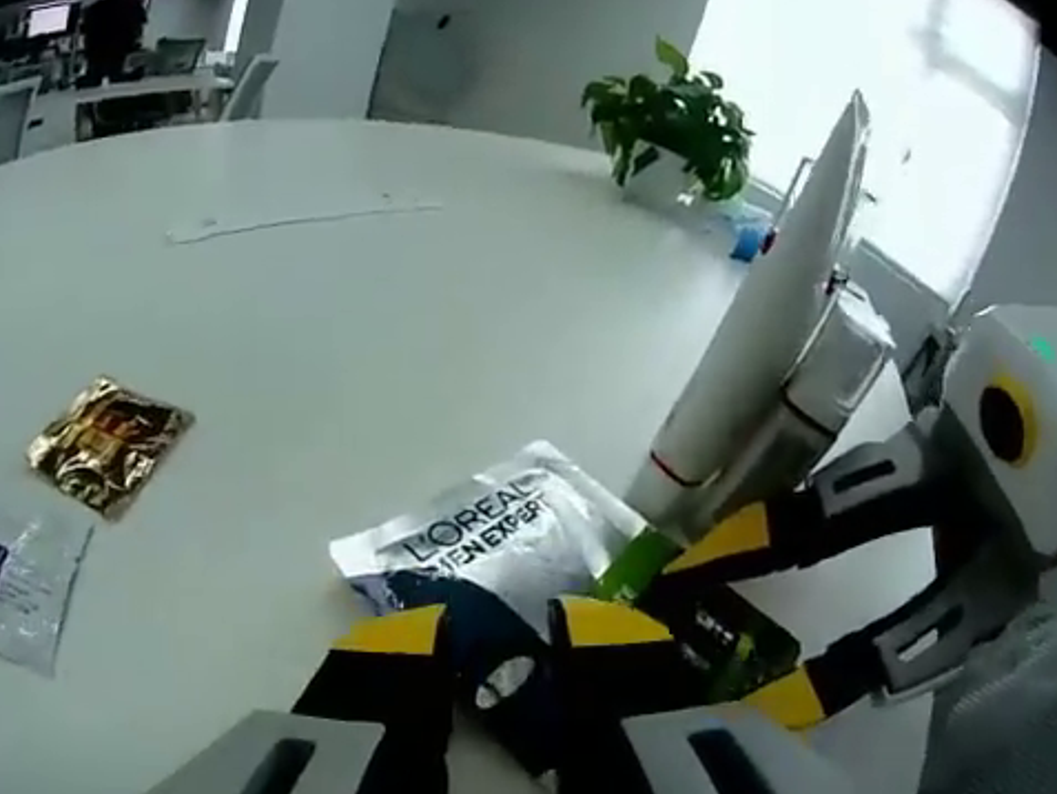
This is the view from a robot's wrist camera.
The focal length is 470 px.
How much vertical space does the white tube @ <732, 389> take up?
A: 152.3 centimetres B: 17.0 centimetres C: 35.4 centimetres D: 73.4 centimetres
B
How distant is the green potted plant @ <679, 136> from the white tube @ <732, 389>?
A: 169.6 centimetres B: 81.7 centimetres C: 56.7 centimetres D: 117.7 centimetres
B
